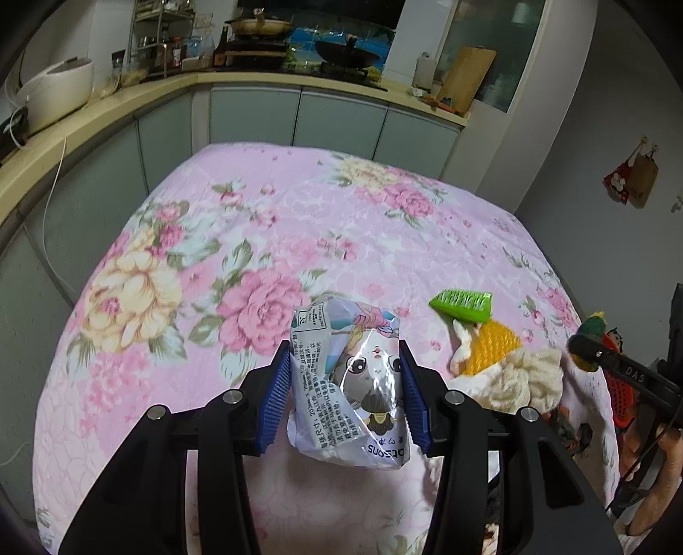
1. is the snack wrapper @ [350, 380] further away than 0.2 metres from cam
no
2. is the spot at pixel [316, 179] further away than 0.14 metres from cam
yes
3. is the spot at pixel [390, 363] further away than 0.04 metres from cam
yes
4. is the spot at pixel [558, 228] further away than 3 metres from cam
no
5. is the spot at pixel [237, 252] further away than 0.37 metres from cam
no
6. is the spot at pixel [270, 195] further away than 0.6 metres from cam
no
